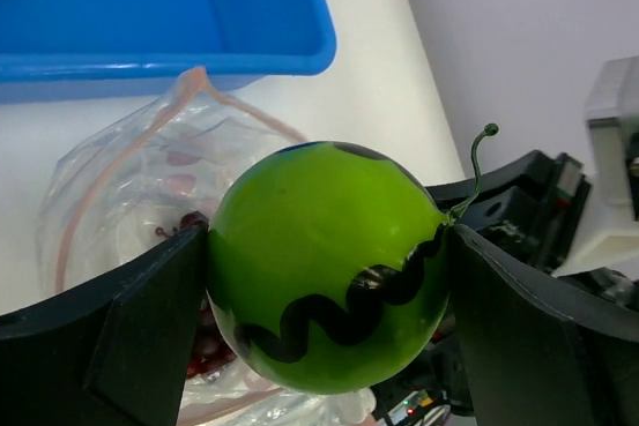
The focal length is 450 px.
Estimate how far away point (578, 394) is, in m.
0.07
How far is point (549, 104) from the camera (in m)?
0.67
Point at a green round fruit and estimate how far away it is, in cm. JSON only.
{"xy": [328, 279], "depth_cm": 12.0}
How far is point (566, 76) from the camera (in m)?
0.65
